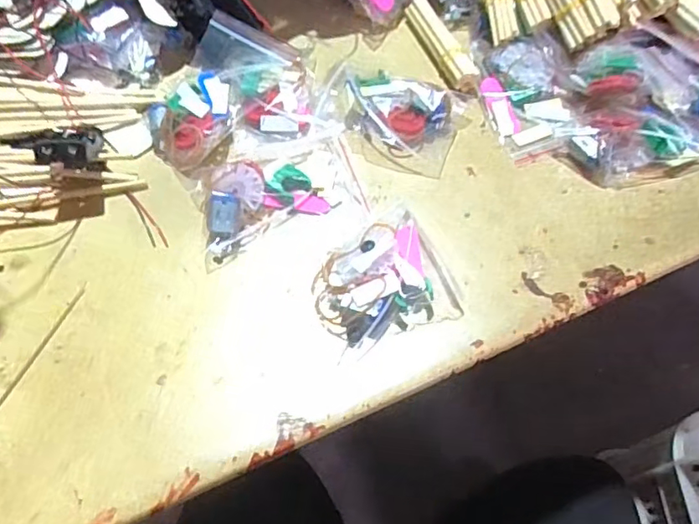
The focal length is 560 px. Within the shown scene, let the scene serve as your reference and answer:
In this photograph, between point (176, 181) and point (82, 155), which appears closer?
point (82, 155)

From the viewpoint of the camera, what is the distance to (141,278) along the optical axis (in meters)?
0.357

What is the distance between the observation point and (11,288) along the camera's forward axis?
35.2 centimetres

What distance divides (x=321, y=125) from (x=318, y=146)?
18mm

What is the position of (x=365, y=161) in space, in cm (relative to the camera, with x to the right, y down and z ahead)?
(1.1, -7.1, 40.3)

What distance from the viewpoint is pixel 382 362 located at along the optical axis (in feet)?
1.063

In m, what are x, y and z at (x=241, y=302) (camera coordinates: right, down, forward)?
(-0.069, 0.026, 0.350)

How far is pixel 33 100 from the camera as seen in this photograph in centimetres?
40.9

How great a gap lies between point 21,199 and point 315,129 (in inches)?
8.40

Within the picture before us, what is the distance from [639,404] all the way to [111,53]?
1.022m

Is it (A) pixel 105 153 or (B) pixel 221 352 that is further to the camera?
(A) pixel 105 153

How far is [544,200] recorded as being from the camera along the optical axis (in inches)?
15.23

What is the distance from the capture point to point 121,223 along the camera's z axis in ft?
1.248

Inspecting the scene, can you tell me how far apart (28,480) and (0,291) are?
127 millimetres

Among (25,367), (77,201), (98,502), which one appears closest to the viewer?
(98,502)

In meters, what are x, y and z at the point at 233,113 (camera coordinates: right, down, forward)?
(-0.085, -0.107, 0.406)

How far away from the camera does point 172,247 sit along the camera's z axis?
369 millimetres

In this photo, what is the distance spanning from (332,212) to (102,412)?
7.49 inches

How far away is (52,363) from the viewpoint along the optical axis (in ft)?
1.068

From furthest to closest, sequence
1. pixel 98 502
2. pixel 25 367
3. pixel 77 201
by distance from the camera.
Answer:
pixel 77 201
pixel 25 367
pixel 98 502

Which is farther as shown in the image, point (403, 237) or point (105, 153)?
point (105, 153)

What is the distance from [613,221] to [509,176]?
74 mm

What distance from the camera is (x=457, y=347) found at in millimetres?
330
